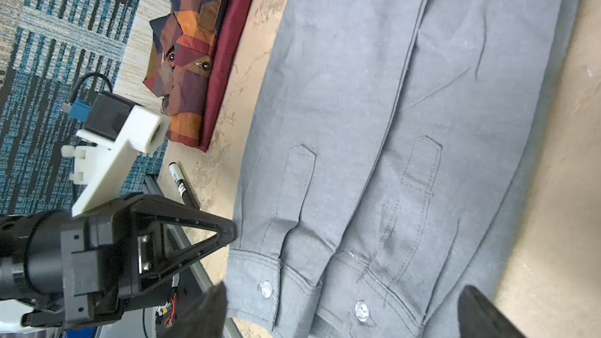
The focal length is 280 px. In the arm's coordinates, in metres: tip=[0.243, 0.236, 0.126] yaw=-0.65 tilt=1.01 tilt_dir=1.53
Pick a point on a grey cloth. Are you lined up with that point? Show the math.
Grey cloth: at (378, 176)
Where the gripper would land if lowered vertically: (452, 276)
Offset right in the image ≈ -0.050 m
Offset up in the image ≈ 0.061 m
Image right, in the arm's axes = (cos(yaw), sin(yaw)) = (cos(-0.65), sin(-0.65)) = (0.796, -0.605)
Image up, in the arm's axes = (-sin(yaw), cos(yaw)) = (0.605, 0.796)
Move = offset right × image right + offset up × image up = -0.050 × (0.796, -0.605) + 0.061 × (0.605, 0.796) = (-0.003, 0.079) m
Target = tip + move = (0.243, 0.236) + (-0.003, 0.079) = (0.240, 0.315) m
Distance to move = √((-0.003)² + 0.079²) = 0.079 m
Lined up (within 0.02 m)? 0.079 ≥ 0.02, so no
